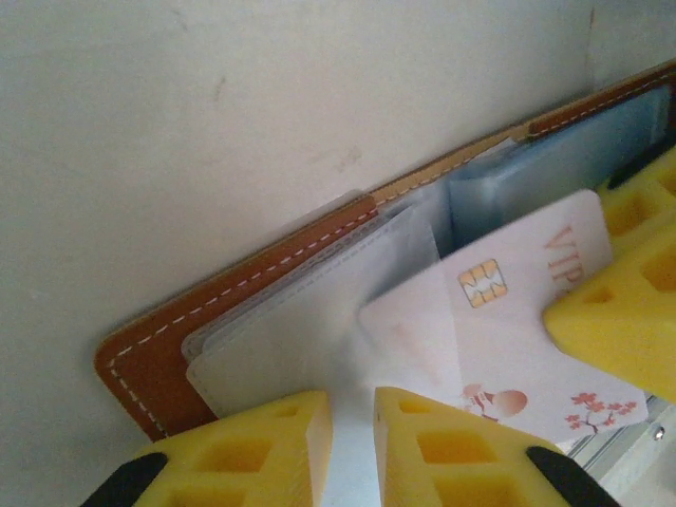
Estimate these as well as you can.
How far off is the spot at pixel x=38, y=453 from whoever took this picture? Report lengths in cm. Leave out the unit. 6.9
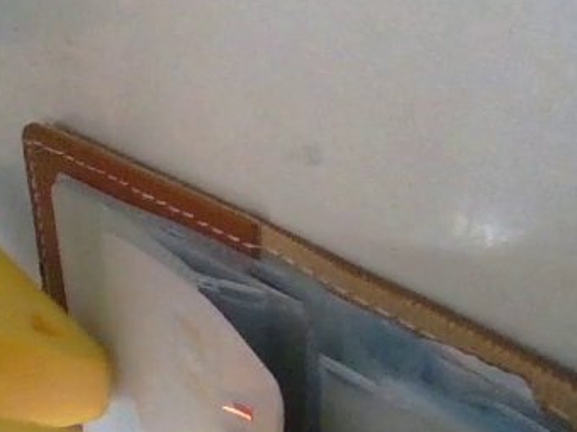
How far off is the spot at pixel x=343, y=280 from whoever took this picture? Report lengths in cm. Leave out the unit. 7.7
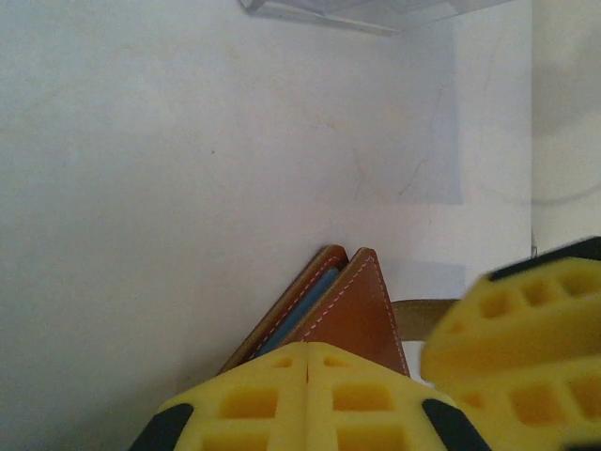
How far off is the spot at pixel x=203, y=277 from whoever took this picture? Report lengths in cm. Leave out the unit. 8.5
